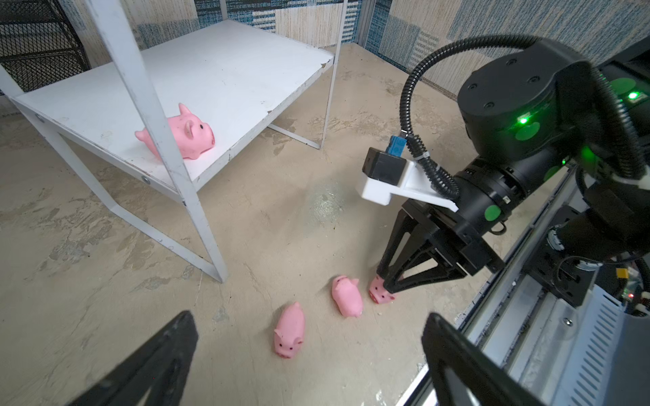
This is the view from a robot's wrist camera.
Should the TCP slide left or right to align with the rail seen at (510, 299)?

Right.

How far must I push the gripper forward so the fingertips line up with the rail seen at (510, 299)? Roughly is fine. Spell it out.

Sixteen centimetres.

